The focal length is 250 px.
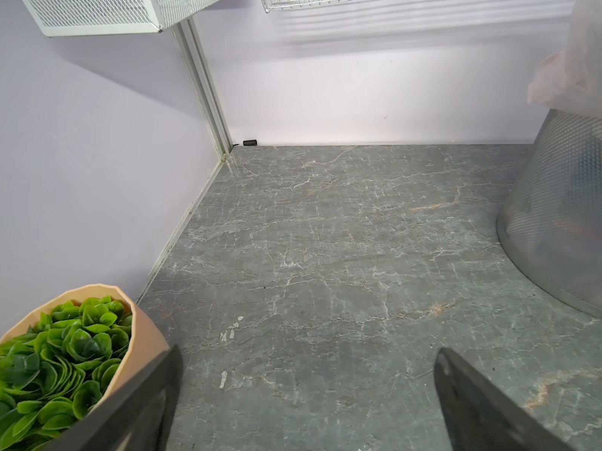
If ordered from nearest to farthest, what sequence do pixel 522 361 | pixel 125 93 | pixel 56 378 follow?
pixel 56 378
pixel 522 361
pixel 125 93

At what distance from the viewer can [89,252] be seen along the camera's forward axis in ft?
1.18

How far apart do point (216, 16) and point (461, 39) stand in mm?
459

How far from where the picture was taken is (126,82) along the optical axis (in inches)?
15.91

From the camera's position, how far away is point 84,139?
34.7 cm

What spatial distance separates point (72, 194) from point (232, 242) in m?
0.22

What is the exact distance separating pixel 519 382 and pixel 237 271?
0.36 m

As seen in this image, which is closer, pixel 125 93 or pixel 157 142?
pixel 125 93

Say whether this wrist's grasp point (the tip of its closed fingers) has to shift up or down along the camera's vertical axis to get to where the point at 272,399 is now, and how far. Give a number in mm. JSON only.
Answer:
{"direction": "down", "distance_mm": 131}

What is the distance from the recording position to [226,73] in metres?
0.56

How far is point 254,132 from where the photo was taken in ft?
2.12

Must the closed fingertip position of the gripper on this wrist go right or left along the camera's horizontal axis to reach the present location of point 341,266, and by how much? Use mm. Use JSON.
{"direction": "right", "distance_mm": 62}

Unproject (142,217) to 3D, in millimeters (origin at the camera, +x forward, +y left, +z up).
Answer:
(442, 277, 14)

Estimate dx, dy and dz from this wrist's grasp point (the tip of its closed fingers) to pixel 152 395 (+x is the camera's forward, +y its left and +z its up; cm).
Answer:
(-1.5, 4.5, 0.0)

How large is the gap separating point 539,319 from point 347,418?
25.1 centimetres

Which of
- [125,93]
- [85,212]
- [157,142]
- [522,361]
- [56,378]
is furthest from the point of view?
[157,142]

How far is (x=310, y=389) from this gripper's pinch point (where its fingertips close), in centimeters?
22.6

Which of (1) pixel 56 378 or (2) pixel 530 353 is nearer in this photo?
(1) pixel 56 378

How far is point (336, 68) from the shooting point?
0.52 metres

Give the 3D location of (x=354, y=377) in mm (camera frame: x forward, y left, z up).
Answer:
(287, -60, -159)

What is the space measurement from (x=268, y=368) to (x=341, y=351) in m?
0.09

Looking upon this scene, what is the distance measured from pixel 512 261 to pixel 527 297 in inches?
2.01

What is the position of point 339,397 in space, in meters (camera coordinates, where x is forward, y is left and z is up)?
(0.277, -0.042, -0.173)

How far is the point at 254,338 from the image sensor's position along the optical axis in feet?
1.08

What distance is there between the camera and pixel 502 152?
0.50m

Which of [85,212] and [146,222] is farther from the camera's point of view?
[146,222]

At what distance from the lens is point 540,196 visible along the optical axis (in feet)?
0.98
